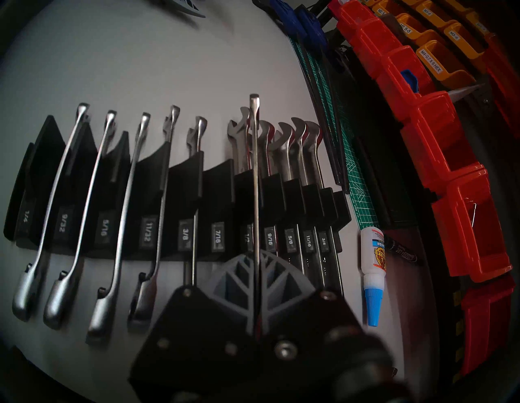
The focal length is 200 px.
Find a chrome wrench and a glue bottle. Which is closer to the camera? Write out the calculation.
Chrome wrench: at (102, 319), depth ≈ 7.8 cm
Glue bottle: at (372, 238), depth ≈ 21.5 cm
Depths: 7.8 < 21.5
Closer: chrome wrench
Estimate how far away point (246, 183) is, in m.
0.12
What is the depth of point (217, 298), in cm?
7.3
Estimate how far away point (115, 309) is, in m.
0.09
